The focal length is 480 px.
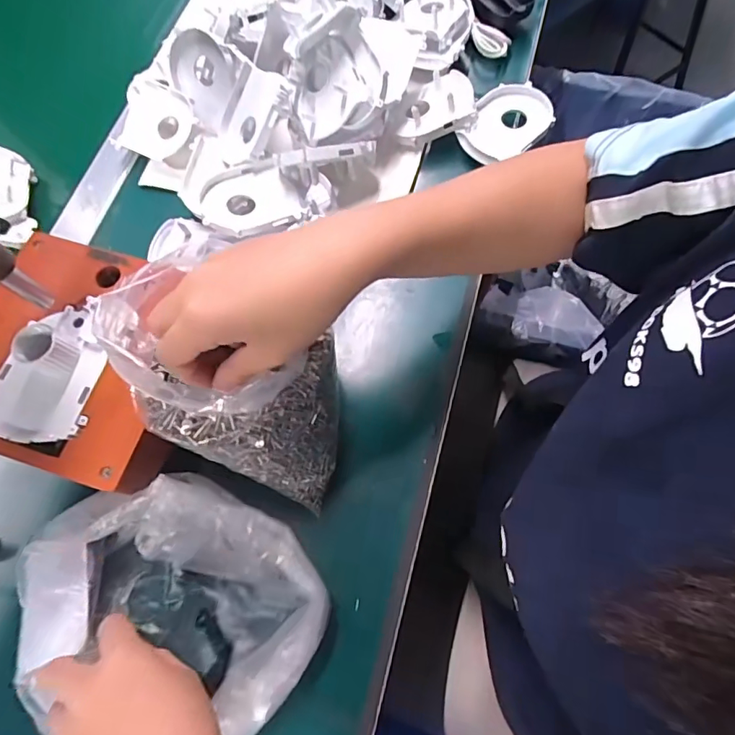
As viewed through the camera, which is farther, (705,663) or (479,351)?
(479,351)

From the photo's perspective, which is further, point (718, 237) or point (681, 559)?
point (718, 237)

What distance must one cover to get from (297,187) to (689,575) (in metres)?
0.39

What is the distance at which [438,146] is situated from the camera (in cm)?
44.2

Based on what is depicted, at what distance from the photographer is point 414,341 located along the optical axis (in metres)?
0.40

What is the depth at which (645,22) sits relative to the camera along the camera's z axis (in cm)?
101.0

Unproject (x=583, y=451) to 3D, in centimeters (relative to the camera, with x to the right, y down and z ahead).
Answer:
(10.9, 4.2, 23.9)

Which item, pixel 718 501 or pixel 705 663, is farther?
pixel 718 501

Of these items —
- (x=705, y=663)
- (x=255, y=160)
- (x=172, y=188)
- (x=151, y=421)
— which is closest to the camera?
(x=705, y=663)

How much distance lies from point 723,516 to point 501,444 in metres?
0.29

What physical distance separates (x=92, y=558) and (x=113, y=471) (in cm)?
7.6

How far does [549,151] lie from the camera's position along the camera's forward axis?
0.32 m

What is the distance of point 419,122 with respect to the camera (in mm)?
430

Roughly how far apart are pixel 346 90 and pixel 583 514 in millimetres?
362

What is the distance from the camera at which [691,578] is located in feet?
0.61

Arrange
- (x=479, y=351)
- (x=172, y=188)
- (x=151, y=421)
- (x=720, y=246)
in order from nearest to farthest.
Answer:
1. (x=720, y=246)
2. (x=151, y=421)
3. (x=172, y=188)
4. (x=479, y=351)

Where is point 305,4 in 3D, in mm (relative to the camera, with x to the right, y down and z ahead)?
(-61, -363, 478)

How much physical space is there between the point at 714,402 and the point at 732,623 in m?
0.08

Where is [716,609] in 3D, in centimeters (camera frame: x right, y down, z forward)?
(12.9, 8.9, 17.4)

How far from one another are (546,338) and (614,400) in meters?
0.32

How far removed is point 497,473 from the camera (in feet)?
1.46

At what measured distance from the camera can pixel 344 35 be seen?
0.39 meters

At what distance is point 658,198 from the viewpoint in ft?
0.85
